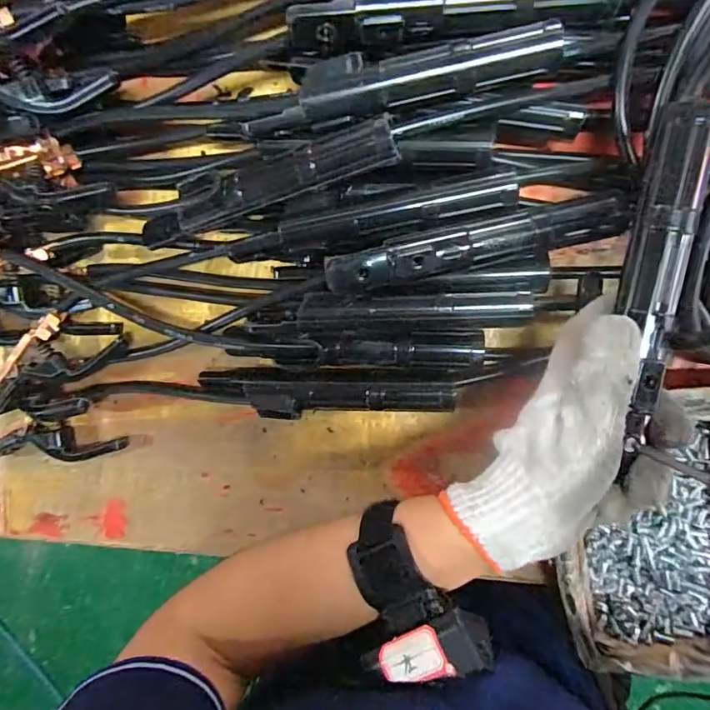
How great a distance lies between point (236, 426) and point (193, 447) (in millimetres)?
40

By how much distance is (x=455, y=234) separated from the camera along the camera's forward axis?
1.048 ft

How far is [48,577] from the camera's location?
3.934 ft

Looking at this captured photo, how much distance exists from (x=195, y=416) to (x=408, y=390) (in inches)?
6.87

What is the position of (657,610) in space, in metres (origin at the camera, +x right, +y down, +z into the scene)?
(0.199, 0.168, 0.333)

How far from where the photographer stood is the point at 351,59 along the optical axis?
30.5 cm

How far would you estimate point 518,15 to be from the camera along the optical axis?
11.61 inches

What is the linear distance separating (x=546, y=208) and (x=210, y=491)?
0.324m

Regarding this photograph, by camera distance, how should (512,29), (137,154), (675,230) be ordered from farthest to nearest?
(137,154) > (512,29) > (675,230)

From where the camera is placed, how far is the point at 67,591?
1208 millimetres

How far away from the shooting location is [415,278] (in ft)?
1.053

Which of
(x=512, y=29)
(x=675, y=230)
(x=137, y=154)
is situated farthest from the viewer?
(x=137, y=154)

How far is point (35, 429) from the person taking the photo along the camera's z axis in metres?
0.408

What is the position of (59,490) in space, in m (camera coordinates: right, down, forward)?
(-0.246, 0.113, 0.421)

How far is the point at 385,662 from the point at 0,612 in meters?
1.364

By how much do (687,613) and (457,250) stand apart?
0.282 meters

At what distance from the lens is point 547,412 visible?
27.0cm

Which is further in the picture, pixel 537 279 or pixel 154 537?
pixel 154 537

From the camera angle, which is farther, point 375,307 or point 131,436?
point 131,436

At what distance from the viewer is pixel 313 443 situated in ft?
1.295

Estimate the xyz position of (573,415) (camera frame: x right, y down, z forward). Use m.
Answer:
(0.110, 0.030, 0.253)

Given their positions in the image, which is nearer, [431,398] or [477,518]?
[477,518]

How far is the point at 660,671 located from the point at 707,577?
0.219 ft
